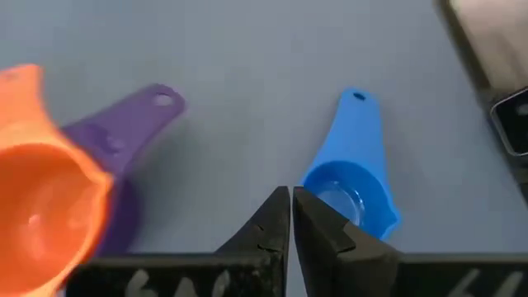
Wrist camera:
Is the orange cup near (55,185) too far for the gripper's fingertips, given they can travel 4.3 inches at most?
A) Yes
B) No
A)
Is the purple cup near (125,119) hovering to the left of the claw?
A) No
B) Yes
B)
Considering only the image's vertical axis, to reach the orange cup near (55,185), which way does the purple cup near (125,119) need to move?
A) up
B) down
B)
